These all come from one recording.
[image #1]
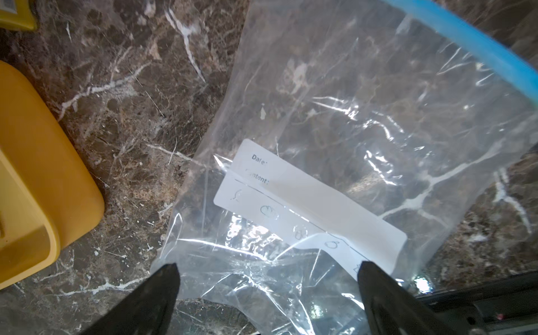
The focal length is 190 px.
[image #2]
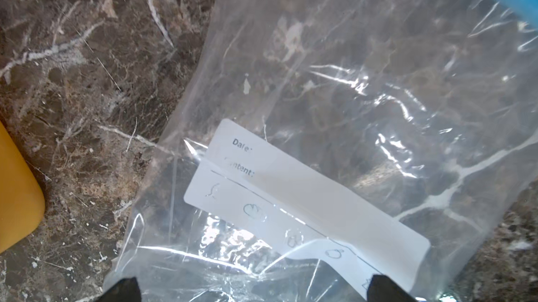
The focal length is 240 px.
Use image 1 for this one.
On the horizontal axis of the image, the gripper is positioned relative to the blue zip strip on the left.
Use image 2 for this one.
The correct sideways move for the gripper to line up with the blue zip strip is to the right.
